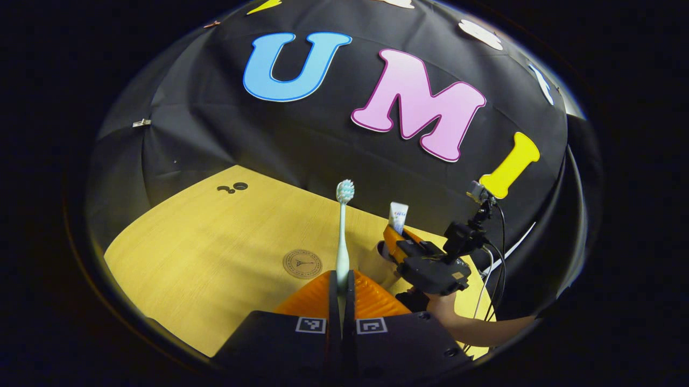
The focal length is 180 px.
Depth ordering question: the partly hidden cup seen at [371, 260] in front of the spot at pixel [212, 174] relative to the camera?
yes
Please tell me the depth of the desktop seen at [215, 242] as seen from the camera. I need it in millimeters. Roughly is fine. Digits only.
310
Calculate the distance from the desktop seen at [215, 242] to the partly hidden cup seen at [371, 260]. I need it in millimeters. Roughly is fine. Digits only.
366
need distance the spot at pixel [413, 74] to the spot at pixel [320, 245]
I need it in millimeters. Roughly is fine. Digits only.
599
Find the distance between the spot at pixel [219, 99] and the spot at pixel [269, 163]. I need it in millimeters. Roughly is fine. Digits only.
374
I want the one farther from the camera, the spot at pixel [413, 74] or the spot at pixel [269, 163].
spot at pixel [269, 163]
